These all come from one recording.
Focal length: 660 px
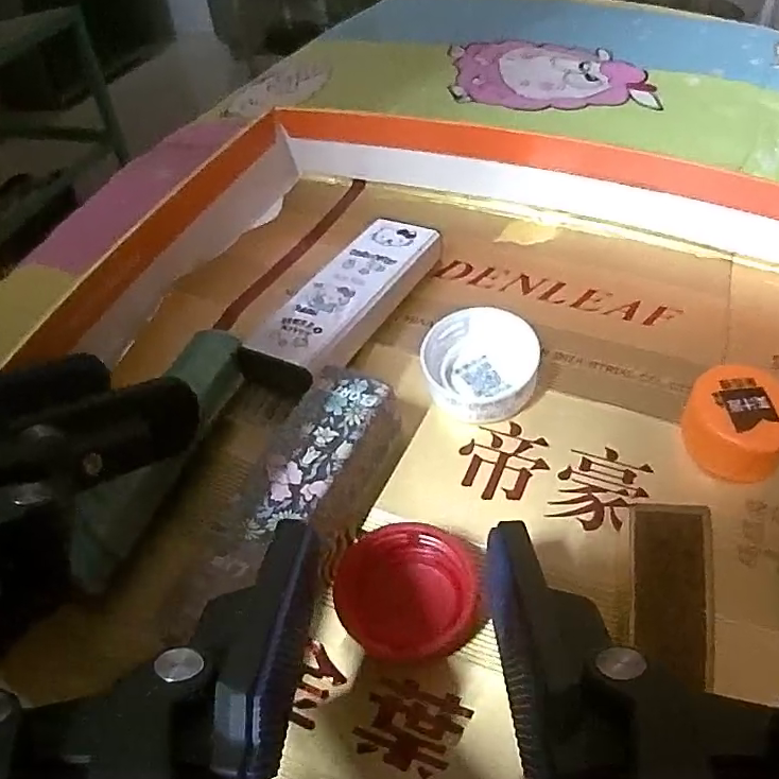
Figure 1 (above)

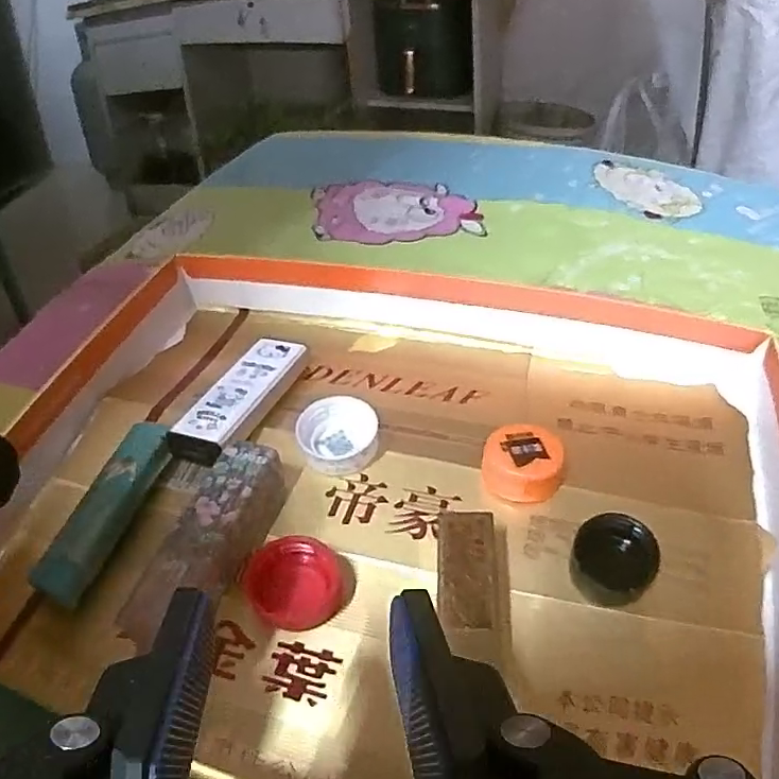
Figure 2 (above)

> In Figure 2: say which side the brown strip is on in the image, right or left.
left
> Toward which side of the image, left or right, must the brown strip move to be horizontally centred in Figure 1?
left
